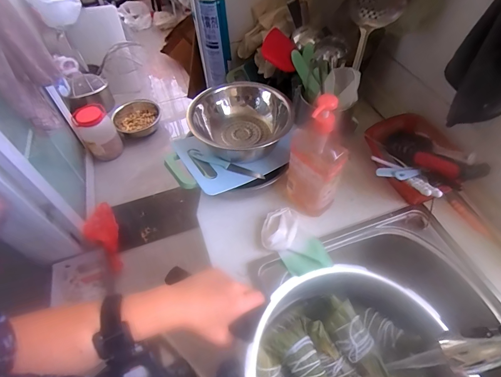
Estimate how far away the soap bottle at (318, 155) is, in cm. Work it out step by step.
Edge pixels: (325, 93), (313, 216)
Real span ≈ 23.9 cm
Span in pixels = sqrt((325 - 313)^2 + (216 - 93)^2) = 124 px
Focal length ≈ 300 px
Distance from the camera = focal length * real span / span in pixels = 300 * 23.9 / 124 = 57.8 cm
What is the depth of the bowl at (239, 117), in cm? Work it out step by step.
Edge pixels: (186, 120), (293, 120)
Real span ≈ 23.9 cm
Span in pixels = 293 - 186 = 107 px
Distance from the camera = focal length * real span / span in pixels = 300 * 23.9 / 107 = 67.0 cm
